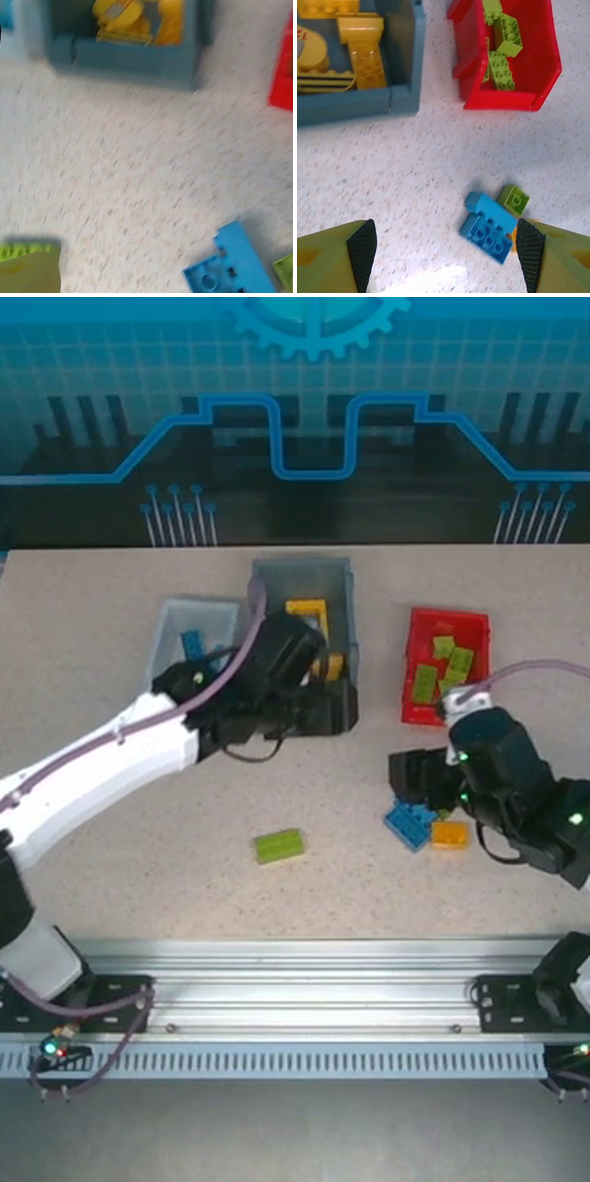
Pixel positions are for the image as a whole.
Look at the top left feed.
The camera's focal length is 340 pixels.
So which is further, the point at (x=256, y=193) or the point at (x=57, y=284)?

point at (x=256, y=193)

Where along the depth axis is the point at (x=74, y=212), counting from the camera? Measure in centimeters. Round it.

33

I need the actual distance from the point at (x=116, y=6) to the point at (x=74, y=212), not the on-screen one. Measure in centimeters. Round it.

22

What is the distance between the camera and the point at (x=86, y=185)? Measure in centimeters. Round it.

33

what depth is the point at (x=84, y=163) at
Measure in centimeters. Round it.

34

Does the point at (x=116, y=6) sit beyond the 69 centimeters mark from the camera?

no

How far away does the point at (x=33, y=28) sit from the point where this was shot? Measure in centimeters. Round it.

38

